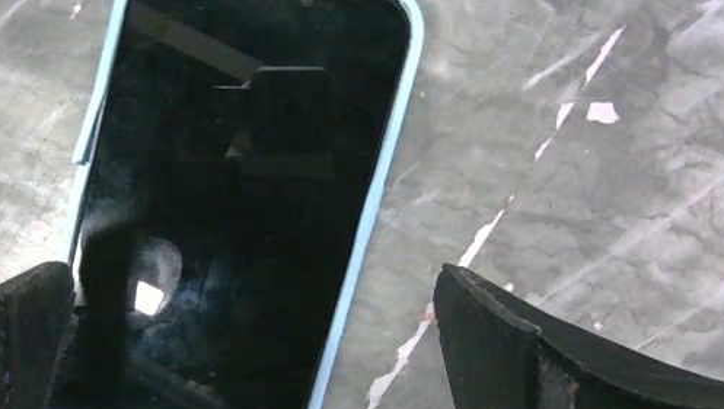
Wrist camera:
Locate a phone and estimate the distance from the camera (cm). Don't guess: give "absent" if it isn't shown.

x=245, y=194, 15.8 cm

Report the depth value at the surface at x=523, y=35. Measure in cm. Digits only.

17.5

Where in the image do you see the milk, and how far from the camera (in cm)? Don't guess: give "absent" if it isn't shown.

absent

